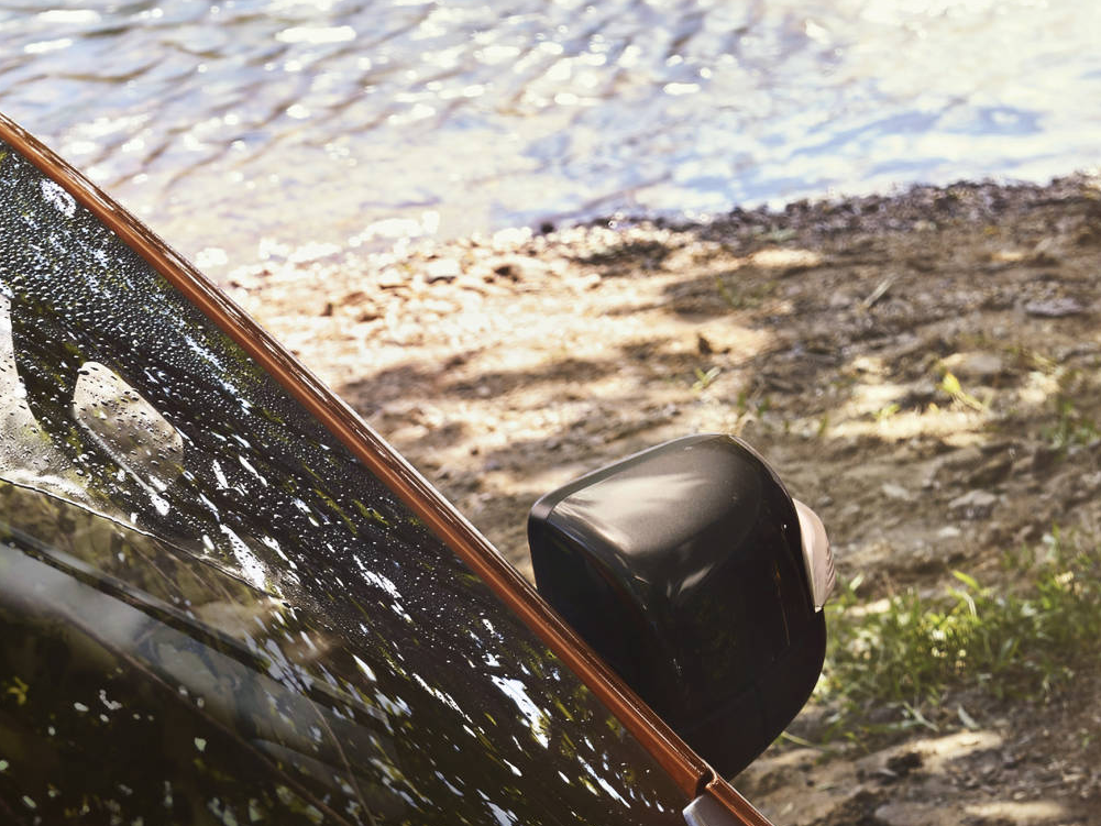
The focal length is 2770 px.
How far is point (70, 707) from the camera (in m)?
1.443
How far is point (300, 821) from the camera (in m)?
1.440
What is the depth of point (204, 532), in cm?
152.7
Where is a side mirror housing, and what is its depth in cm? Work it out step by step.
Position in the image: (692, 588)
Edges: (601, 469), (791, 725)
Apparent span = sqrt((791 - 601)^2 + (725 - 469)^2) = 319 px
Physical span: about 19.1 cm
Depth = focal length * physical span / apparent span = 2770 * 19.1 / 319 = 165.9 cm
